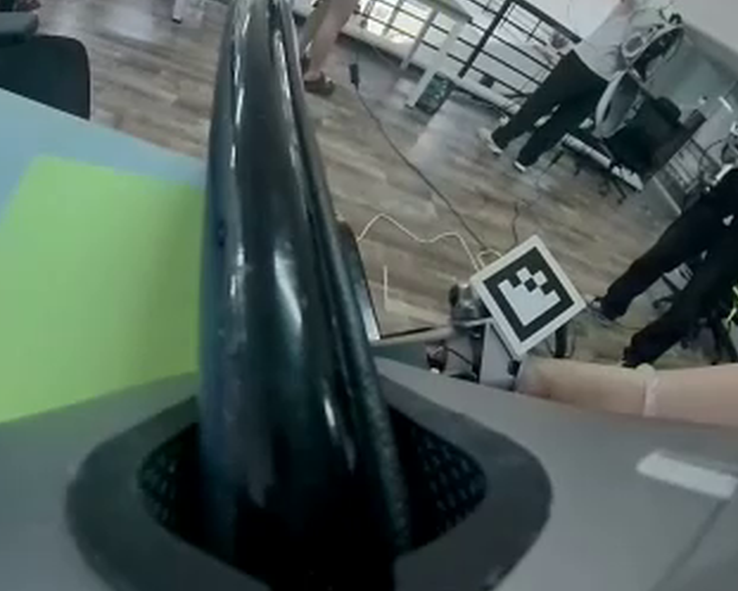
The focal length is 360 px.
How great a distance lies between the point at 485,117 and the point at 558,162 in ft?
3.016

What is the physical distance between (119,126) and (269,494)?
1.562 meters

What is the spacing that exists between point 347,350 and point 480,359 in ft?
0.663

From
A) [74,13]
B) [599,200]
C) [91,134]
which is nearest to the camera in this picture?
[91,134]

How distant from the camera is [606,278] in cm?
237.0

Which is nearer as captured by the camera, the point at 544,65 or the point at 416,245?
the point at 416,245

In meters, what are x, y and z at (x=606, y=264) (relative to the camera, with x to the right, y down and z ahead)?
(1.742, -0.137, 2.496)

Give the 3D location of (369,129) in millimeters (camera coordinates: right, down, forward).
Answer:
(22, -950, 1914)

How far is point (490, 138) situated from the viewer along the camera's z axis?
2.673 m

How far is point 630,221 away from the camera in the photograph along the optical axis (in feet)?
11.043

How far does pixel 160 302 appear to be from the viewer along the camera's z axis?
0.630 feet

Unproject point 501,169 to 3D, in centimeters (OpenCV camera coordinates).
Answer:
(99.7, -86.8, 247.5)

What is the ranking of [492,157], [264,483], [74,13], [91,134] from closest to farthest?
[264,483] < [91,134] < [74,13] < [492,157]

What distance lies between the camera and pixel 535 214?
233.3cm

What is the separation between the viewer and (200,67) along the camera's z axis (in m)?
1.496

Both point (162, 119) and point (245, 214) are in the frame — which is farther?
point (162, 119)

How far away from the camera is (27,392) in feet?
0.452

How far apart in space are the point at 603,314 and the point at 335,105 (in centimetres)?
208.1

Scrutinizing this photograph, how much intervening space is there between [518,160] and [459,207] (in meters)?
1.107

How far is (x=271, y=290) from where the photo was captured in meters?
0.087

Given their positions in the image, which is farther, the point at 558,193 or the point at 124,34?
the point at 558,193

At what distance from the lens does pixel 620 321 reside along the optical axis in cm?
220.7

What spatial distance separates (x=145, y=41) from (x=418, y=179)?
1767mm
